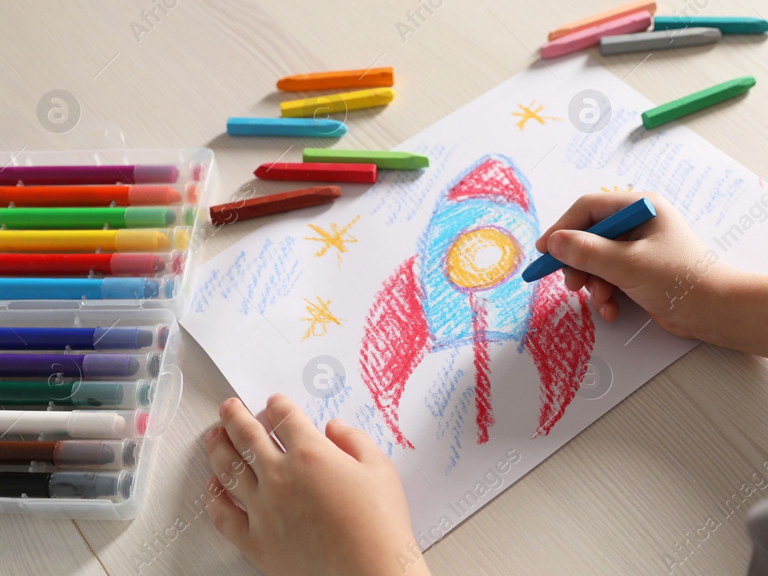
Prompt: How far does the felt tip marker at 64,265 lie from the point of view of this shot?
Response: The distance between the lens and the felt tip marker at 64,265 is 50.4 cm.

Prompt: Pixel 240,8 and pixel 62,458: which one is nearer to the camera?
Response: Checking pixel 240,8 against pixel 62,458, the one with less depth is pixel 62,458.

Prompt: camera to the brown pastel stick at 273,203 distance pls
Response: From the viewpoint of this photo, the brown pastel stick at 273,203 is 53.0 cm away.

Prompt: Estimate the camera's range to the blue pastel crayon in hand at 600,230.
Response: The camera sees the blue pastel crayon in hand at 600,230 at a depth of 47.2 cm.

